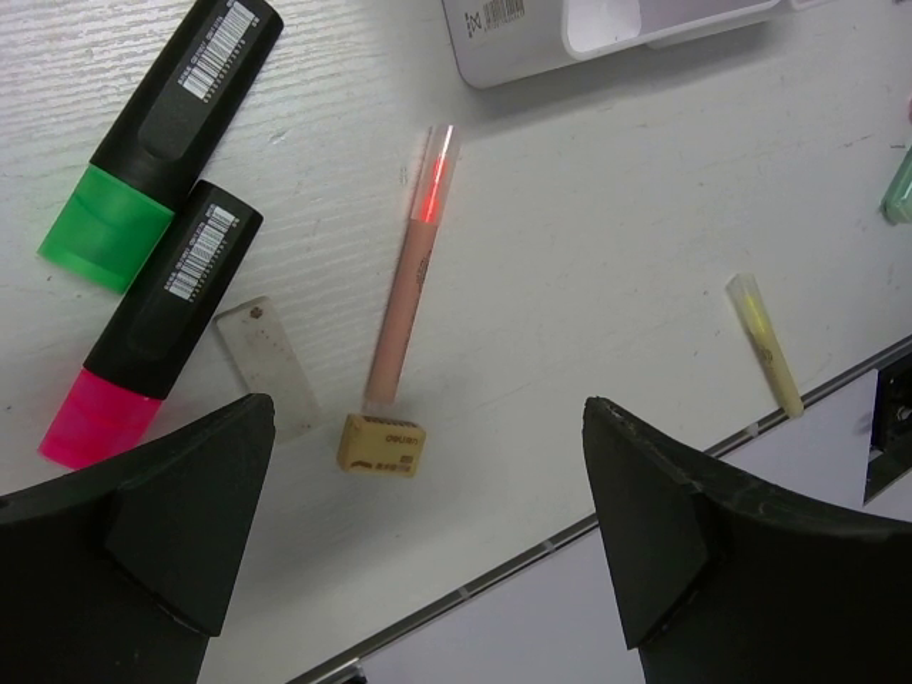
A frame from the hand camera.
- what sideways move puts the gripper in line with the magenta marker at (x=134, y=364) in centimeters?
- Left: 9.6 cm.
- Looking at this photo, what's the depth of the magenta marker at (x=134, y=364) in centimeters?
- 18.1 cm.
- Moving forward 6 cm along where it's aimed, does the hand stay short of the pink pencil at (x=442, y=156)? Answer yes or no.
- Yes.
